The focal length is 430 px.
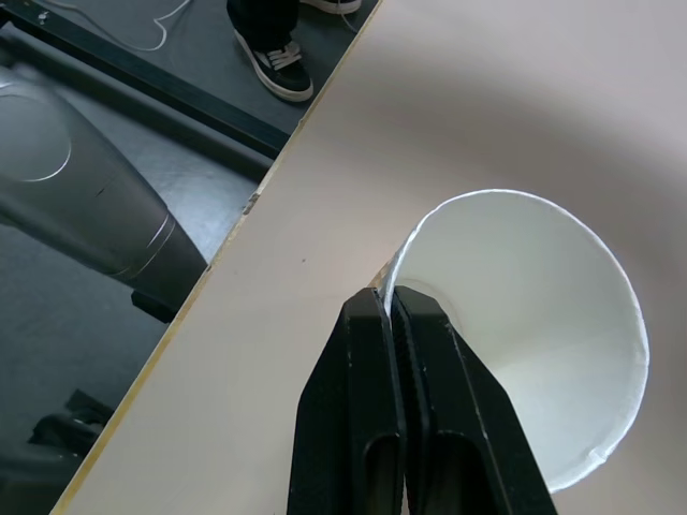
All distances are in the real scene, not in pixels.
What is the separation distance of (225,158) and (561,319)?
3.251ft

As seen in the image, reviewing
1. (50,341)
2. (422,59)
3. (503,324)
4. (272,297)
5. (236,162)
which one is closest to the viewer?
(503,324)

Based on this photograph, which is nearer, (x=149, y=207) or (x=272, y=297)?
(x=272, y=297)

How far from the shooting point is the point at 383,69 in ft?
0.72

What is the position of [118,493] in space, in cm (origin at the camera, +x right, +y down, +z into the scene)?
(-7.7, 8.3, 14.7)

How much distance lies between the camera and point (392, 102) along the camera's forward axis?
0.22 m

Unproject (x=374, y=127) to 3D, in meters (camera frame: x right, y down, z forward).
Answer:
(0.018, -0.065, 0.210)

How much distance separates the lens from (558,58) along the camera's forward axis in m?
0.26

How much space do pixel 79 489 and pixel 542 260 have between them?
0.546ft

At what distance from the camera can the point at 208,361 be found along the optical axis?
165mm

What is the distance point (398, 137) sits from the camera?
0.695 feet

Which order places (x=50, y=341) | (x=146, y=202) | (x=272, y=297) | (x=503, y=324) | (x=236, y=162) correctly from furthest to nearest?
(x=236, y=162) → (x=50, y=341) → (x=146, y=202) → (x=272, y=297) → (x=503, y=324)

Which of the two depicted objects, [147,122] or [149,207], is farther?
[147,122]

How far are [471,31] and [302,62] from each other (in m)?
0.89

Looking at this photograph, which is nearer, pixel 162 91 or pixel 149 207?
pixel 149 207

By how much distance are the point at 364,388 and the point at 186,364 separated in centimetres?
12.1

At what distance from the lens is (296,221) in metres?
0.19

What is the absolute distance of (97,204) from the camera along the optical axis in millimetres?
303

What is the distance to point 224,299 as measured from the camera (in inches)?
6.76

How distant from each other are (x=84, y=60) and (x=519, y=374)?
1.14 metres

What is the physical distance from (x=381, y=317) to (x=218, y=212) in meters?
0.95

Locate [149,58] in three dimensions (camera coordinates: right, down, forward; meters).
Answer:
(-0.454, -0.481, 1.008)

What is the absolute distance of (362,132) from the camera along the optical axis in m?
0.21
